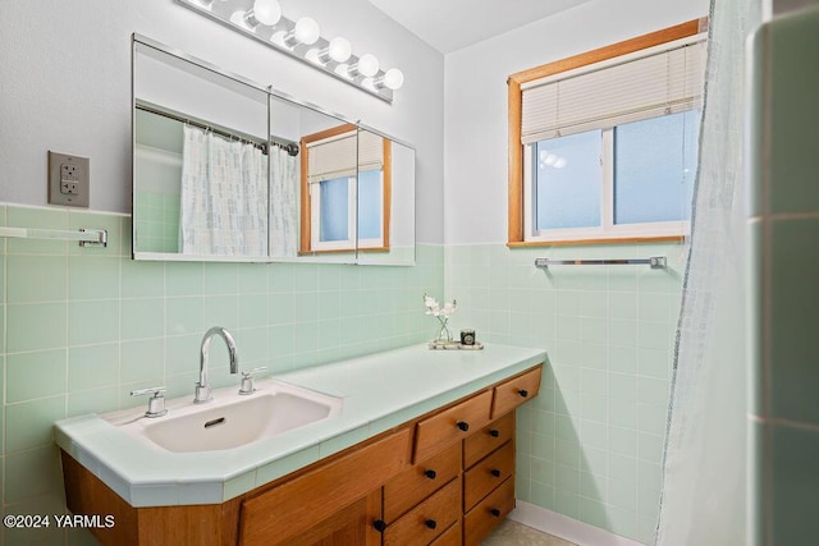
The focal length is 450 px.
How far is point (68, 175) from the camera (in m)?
1.182
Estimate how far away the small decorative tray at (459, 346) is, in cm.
222.9
